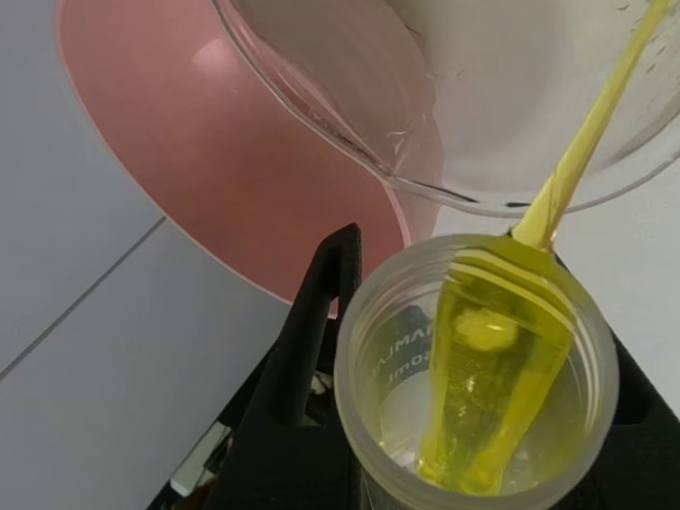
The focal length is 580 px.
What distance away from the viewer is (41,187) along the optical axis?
1.062ft

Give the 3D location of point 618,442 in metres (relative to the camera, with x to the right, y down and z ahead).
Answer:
(0.036, 0.024, 0.072)

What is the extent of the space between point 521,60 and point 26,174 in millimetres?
251

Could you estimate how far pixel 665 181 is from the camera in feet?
0.636

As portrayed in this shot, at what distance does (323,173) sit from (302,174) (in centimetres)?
1.0

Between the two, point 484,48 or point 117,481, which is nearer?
point 484,48

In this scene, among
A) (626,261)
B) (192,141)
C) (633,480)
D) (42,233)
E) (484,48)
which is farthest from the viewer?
(42,233)

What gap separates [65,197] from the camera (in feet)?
1.118

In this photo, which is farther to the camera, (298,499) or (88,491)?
(88,491)

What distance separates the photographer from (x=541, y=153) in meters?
0.217

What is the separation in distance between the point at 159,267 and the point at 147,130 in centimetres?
22.0

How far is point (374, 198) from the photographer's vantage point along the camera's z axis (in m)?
0.263

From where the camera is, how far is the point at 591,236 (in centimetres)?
23.3

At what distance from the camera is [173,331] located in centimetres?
52.1

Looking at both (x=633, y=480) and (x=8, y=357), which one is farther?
(x=8, y=357)

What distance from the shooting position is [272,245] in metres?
0.273

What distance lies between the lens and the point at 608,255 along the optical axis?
23.4 cm

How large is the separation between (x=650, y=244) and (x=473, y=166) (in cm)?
7.7

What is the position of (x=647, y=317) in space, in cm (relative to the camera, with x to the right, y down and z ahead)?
(13.6, 2.8, 24.7)

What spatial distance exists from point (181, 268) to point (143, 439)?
0.199 meters

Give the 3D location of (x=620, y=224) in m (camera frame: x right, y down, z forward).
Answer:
(0.110, -0.012, 0.219)

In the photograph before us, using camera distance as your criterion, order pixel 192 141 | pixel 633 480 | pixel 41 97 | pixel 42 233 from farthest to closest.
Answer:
pixel 42 233 > pixel 41 97 > pixel 192 141 > pixel 633 480

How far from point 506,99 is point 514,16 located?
0.106 ft
